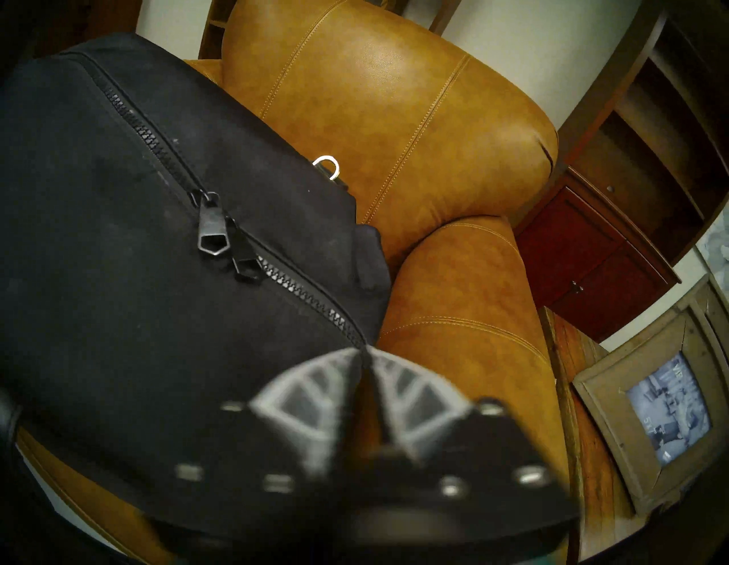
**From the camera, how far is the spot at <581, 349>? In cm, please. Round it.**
53 centimetres

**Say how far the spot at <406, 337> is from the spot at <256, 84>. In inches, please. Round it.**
22 inches

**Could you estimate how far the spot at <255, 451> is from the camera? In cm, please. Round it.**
6 centimetres

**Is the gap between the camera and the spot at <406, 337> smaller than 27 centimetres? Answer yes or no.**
No

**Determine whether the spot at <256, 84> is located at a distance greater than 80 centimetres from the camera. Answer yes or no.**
No

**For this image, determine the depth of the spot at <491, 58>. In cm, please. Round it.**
115 centimetres

